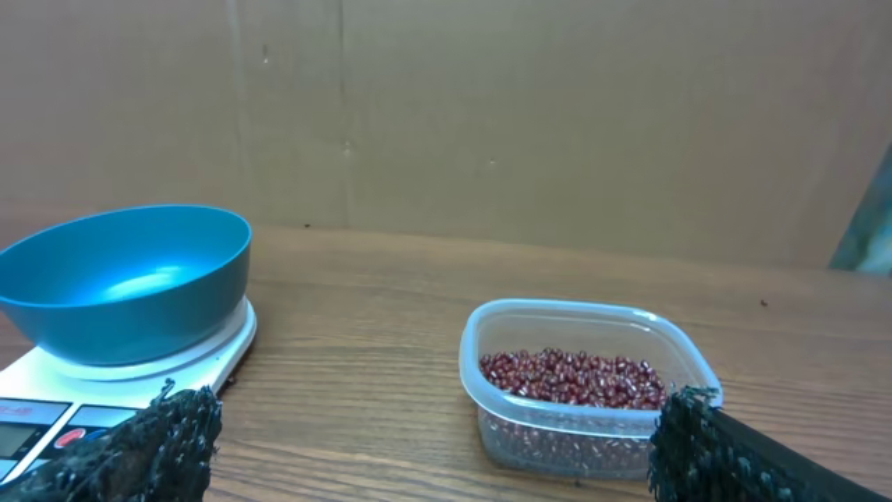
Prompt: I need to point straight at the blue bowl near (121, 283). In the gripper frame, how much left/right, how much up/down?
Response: left: 28.1 centimeters / down: 11.9 centimeters

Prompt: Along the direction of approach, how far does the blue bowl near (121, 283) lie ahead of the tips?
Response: about 26.9 centimeters

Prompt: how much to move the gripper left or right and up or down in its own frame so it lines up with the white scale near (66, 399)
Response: left: 25.6 centimeters / down: 14.7 centimeters

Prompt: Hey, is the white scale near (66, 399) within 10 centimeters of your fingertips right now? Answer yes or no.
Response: no

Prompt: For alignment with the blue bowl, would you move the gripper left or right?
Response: left

